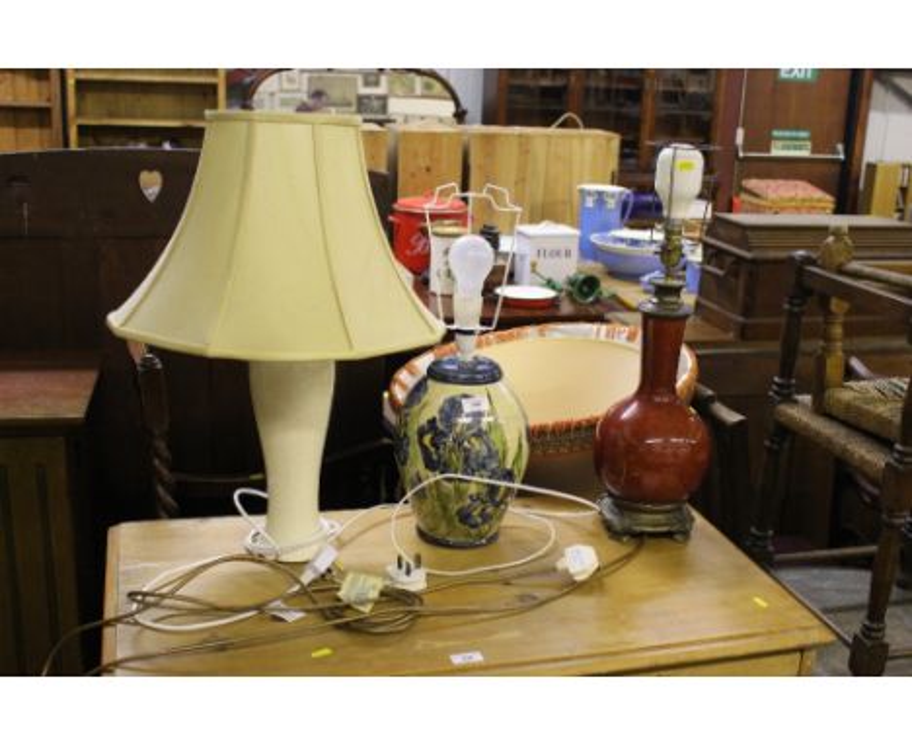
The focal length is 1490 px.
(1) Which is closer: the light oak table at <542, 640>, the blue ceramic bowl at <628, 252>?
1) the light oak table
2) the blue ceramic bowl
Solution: 1)
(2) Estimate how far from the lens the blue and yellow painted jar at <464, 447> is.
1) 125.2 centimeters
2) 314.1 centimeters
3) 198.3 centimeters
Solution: 3)
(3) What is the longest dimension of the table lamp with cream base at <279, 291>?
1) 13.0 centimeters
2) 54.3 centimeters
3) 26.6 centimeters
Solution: 2)
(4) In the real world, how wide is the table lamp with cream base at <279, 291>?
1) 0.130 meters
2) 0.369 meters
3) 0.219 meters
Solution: 2)
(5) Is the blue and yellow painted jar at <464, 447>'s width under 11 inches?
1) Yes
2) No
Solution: 1)
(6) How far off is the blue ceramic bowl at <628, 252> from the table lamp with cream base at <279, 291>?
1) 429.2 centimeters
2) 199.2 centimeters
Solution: 2)
